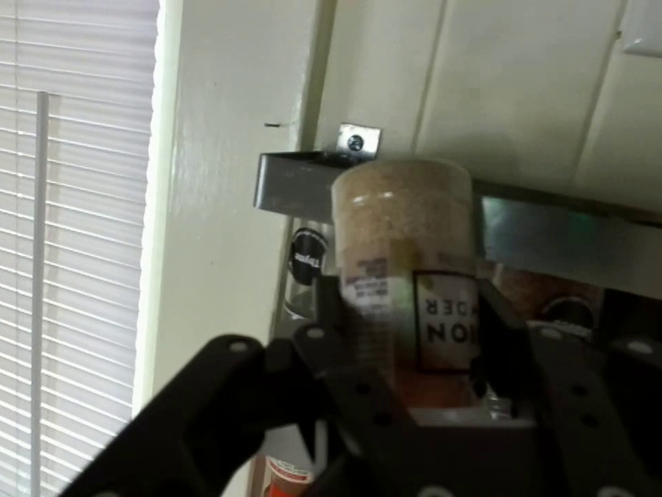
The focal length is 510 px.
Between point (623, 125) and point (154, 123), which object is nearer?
point (623, 125)

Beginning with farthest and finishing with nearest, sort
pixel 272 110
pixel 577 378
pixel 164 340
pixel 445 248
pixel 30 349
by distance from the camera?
pixel 30 349 > pixel 164 340 > pixel 272 110 > pixel 445 248 > pixel 577 378

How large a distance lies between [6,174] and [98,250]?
0.429 feet

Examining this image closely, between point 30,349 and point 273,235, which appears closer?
point 273,235

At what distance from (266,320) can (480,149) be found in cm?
16.3

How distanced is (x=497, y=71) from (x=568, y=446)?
229 mm

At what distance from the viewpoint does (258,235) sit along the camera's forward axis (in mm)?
308

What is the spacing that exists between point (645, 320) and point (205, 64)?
0.853 feet

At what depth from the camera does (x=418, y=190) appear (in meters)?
0.150

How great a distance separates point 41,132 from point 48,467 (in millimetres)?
376

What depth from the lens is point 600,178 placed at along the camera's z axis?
0.862 feet

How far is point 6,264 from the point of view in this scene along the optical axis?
1.722 ft

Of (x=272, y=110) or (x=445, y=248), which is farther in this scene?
(x=272, y=110)

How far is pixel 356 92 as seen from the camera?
292mm

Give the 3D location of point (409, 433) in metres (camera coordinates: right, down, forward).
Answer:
(0.013, 0.030, 0.084)

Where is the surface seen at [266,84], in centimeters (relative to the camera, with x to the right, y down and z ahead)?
(-3.7, -9.4, 28.8)

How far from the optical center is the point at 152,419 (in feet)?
0.301

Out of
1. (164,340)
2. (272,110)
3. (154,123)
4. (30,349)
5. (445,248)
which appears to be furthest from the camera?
(30,349)

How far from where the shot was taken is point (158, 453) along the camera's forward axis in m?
0.084

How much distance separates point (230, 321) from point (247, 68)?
15.7 cm

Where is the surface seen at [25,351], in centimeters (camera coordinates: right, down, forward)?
(-33.6, 11.3, 54.1)

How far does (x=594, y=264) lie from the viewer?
0.626 ft

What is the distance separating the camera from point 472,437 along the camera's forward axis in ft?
0.305
